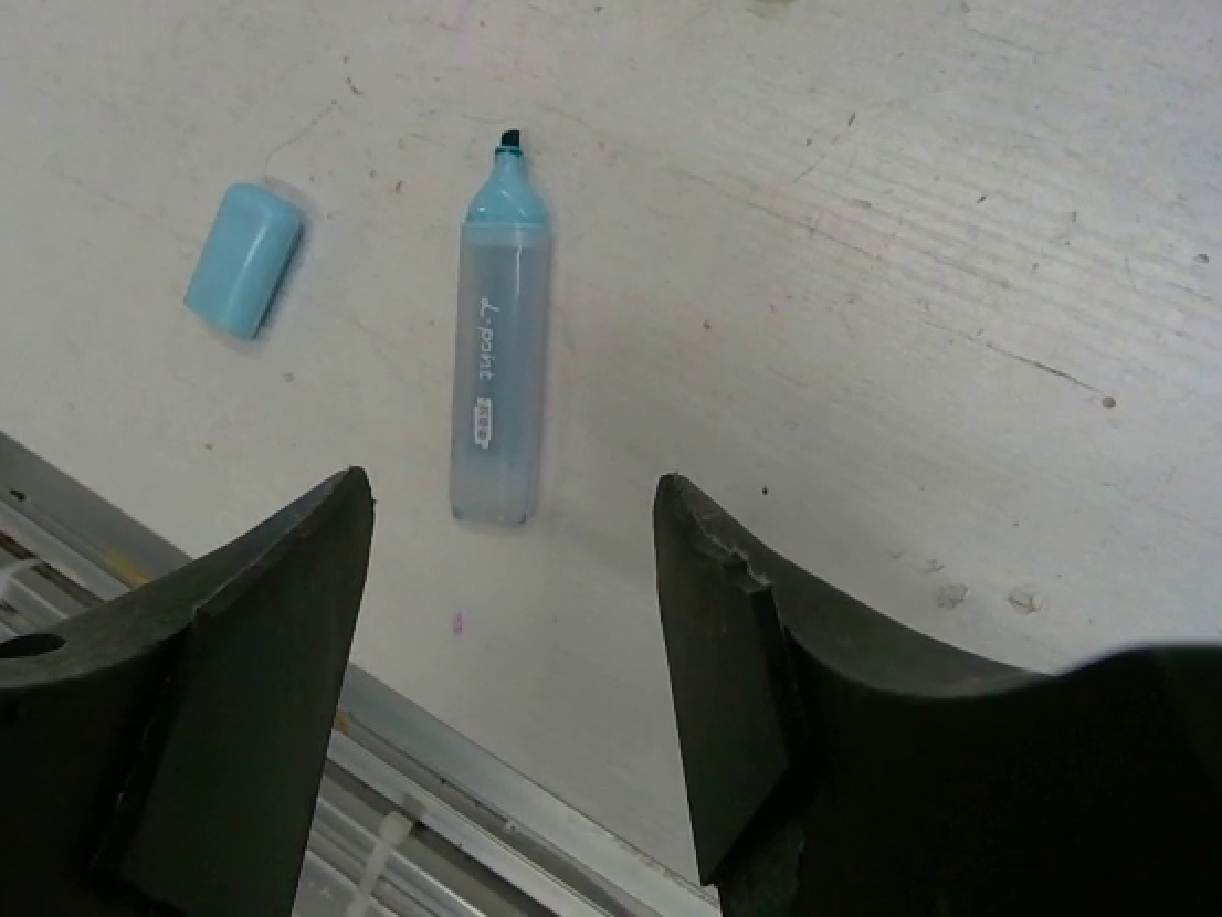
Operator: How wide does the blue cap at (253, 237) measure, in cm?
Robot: 2.3 cm
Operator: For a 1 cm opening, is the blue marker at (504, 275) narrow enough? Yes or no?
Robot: No
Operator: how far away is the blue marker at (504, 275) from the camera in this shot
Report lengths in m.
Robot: 0.220 m
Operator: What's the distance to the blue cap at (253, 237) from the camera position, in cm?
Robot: 24.2 cm
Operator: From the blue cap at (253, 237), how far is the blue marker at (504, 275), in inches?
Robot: 3.0 in
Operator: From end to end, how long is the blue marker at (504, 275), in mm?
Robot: 101 mm
